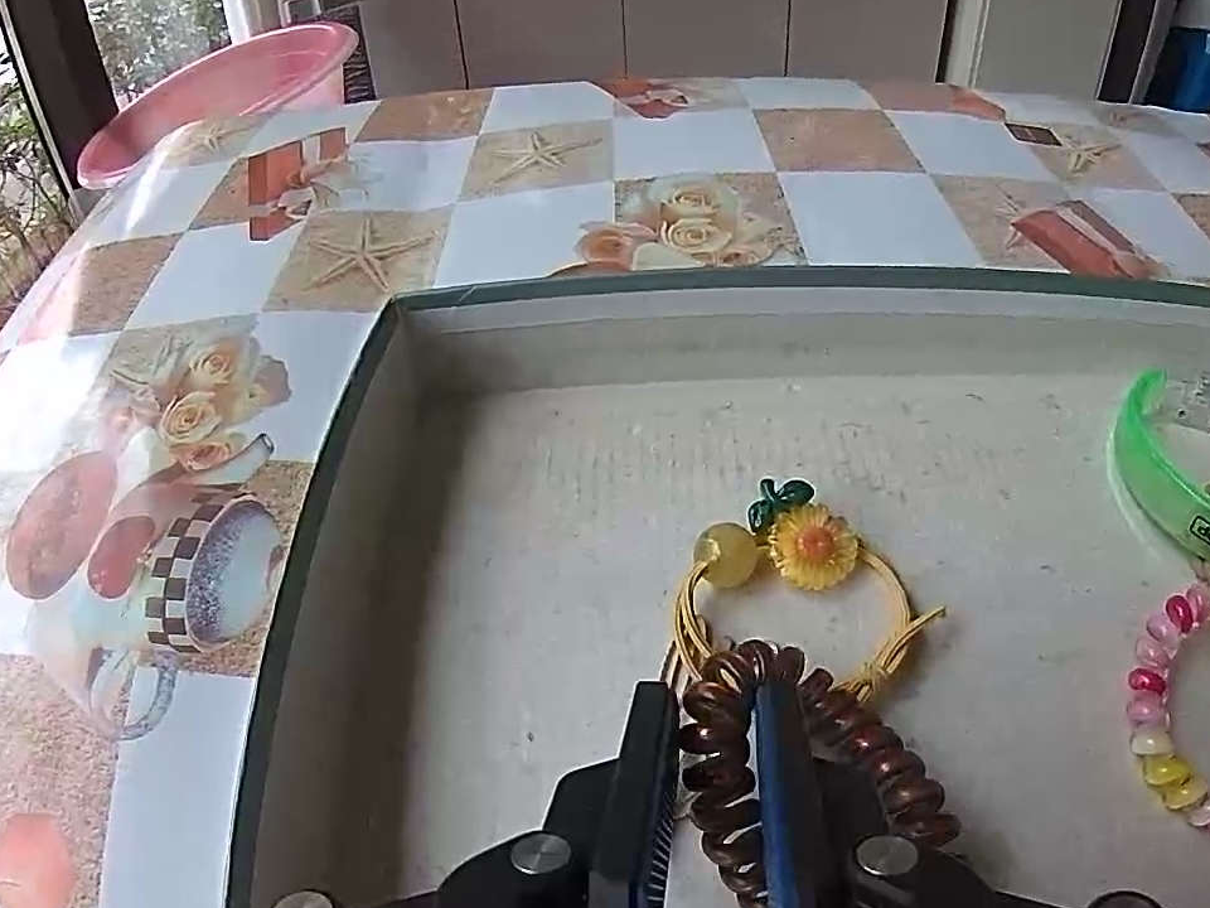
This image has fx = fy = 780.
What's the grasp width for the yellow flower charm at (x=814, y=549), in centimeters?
2.0 centimeters
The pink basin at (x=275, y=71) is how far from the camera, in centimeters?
81.0 centimeters
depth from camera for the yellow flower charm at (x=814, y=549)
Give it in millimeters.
164 millimeters
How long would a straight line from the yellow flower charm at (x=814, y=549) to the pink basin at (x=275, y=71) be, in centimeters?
108.2 centimeters
